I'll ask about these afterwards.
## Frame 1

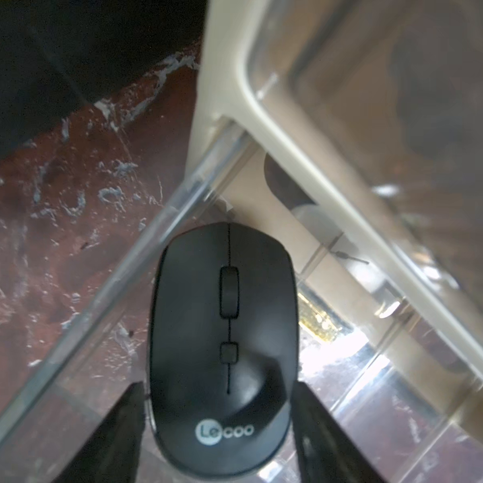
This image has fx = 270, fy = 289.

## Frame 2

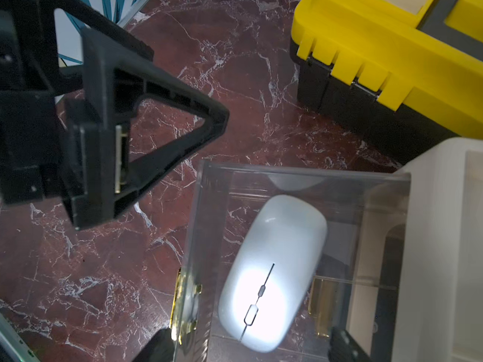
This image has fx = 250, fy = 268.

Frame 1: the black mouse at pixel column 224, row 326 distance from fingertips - 2.2 centimetres
